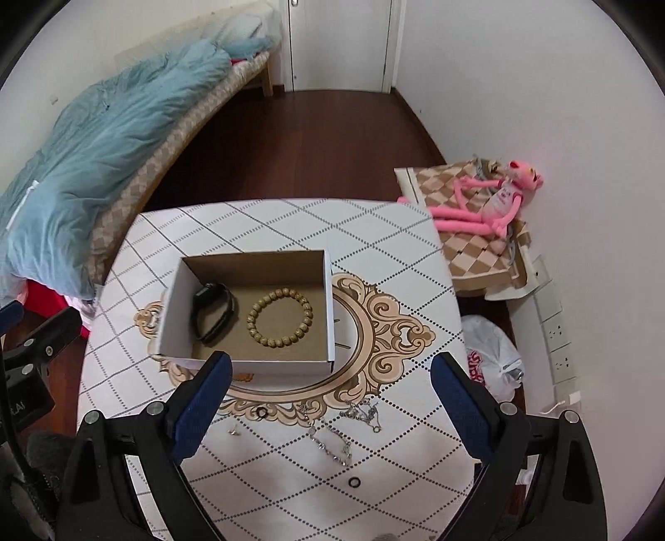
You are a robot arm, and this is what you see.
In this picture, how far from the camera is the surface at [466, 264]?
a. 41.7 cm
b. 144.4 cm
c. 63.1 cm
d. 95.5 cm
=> c.
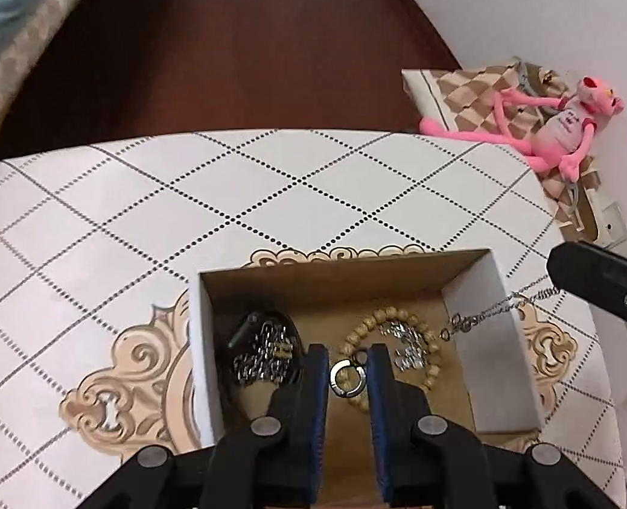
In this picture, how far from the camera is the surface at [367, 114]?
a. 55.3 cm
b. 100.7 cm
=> b.
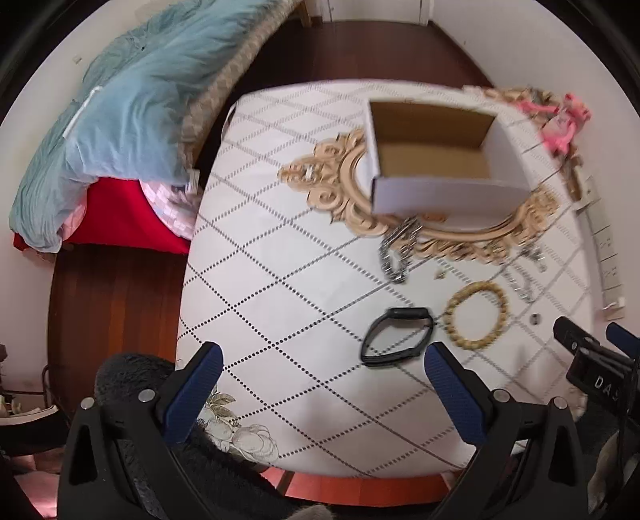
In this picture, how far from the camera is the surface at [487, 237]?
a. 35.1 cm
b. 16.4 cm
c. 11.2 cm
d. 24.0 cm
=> d.
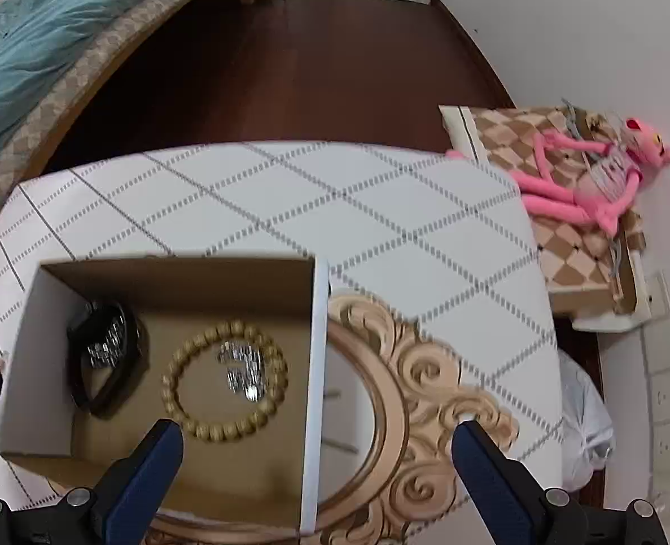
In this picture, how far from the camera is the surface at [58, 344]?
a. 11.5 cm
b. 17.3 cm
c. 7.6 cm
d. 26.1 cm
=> b.
